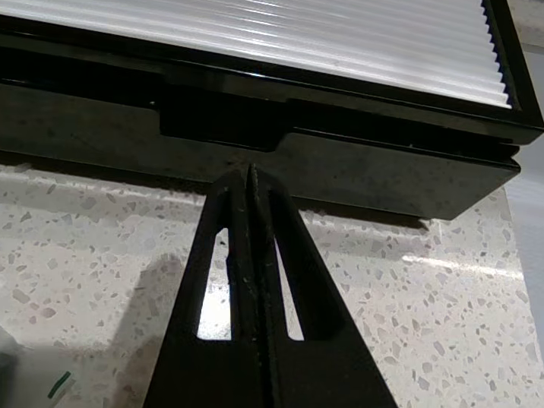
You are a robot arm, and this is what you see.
What's the z-distance of the box at (205,137) from the camera?
(A) 9.6 cm
(B) 17.2 cm
B
Tell me how far it is between the box at (205,137) and the spot at pixel (100,327).
(A) 3.9 cm
(B) 7.7 cm
(C) 30.0 cm
(D) 15.2 cm
B
Estimate the distance between the camera and the spot at pixel (1,222).
(A) 17.8 cm
(B) 27.7 cm
A
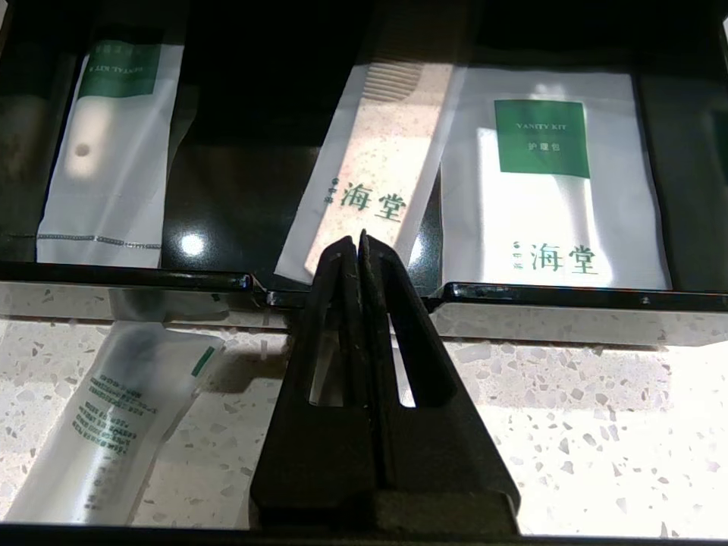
What's the z-distance of the comb packet at (362,175) from the camera?
(A) 39.3 cm
(B) 18.1 cm
(C) 85.6 cm
B
Tell me how far it is between the green label at (121,71) and the vanity-kit sachet at (544,189).
(A) 26.6 cm
(B) 16.6 cm
B
Estimate the distance between the camera and the green label at (121,71).
(A) 9.3 cm
(B) 18.6 cm
B
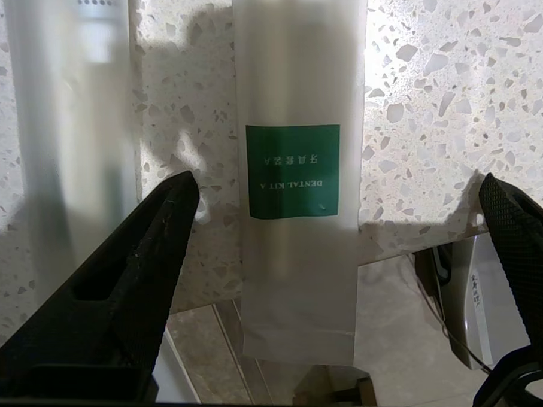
What's the z-distance of the spot at pixel (229,14) from the camera?
(A) 1.4 cm
(B) 5.7 cm
(C) 2.9 cm
(D) 11.5 cm
D
Tell me how far it is between the labelled kit at (296,172) and the spot at pixel (478,318).
(A) 143.9 cm
(B) 243.0 cm
(C) 85.2 cm
(D) 410.4 cm
C
Estimate the distance between the camera and the labelled kit at (296,172).
(A) 18.5 cm
(B) 11.4 cm
B
